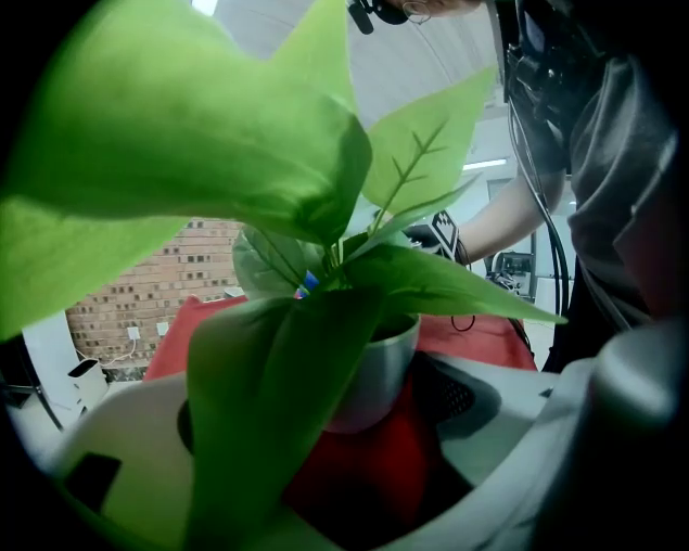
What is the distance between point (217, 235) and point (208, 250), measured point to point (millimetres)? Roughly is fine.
The segment joining point (217, 235) and point (208, 250) has a length of 132 mm.

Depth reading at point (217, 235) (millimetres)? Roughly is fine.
The z-distance from the camera to point (217, 235) is 1117 mm.

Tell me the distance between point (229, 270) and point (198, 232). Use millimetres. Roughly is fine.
Taking depth into account, point (229, 270) and point (198, 232) are 395 mm apart.

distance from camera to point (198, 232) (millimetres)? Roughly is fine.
From the look of it, point (198, 232) is 1014 mm from the camera.

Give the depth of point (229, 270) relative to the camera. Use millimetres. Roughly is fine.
The camera sees point (229, 270) at a depth of 1209 mm.

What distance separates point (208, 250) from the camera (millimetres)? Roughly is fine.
In this image, the depth of point (208, 250) is roughly 1084 mm.

